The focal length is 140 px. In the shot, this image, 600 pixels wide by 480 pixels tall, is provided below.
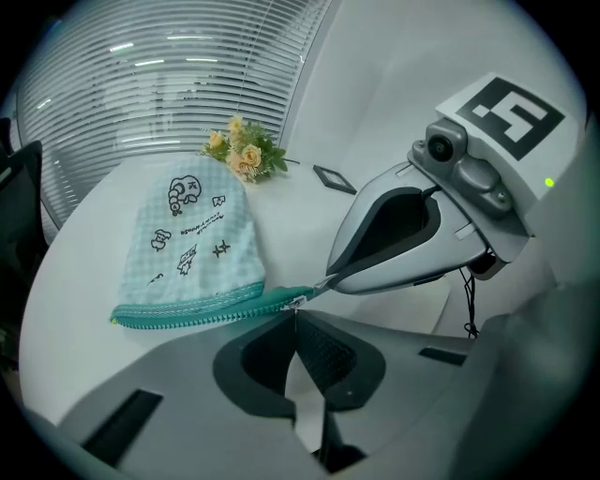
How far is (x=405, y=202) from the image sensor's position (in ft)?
0.288

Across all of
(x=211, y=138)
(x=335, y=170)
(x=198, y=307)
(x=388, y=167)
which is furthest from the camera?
(x=335, y=170)

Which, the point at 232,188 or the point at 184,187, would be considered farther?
the point at 232,188

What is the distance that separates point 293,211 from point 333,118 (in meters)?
0.446

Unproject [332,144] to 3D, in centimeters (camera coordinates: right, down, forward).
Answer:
(13.1, -38.3, 49.4)

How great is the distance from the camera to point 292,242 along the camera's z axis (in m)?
0.198

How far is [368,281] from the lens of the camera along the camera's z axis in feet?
0.259

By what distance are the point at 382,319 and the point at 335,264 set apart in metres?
0.133

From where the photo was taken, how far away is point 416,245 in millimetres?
68

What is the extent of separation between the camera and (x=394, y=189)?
0.088 meters

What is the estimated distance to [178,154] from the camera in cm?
30.8

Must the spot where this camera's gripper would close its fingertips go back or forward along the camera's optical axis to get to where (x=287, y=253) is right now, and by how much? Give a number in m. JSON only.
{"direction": "forward", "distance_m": 0.071}

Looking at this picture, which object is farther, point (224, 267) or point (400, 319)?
point (400, 319)

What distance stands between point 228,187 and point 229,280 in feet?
0.387

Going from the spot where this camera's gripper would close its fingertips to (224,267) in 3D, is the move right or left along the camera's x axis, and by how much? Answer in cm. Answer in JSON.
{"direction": "left", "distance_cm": 7.3}

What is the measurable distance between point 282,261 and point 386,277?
0.121 meters

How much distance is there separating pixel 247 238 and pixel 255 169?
0.613 ft

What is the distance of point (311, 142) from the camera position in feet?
1.517

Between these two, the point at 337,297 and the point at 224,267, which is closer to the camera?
the point at 224,267

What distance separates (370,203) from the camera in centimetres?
9.6

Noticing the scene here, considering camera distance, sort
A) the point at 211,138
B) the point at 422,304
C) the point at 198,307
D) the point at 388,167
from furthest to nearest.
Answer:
the point at 388,167 > the point at 211,138 > the point at 422,304 > the point at 198,307

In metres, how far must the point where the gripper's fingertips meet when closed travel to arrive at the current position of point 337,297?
0.063

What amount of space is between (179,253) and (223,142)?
301mm

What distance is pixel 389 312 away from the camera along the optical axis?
16.6cm

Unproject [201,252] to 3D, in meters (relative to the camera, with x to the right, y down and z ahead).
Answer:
(-0.088, 0.011, 0.112)

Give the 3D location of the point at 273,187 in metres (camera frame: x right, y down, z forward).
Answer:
(-0.058, -0.119, 0.300)

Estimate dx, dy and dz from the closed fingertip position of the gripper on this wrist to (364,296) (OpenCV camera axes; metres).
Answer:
(0.079, 0.022, 0.063)
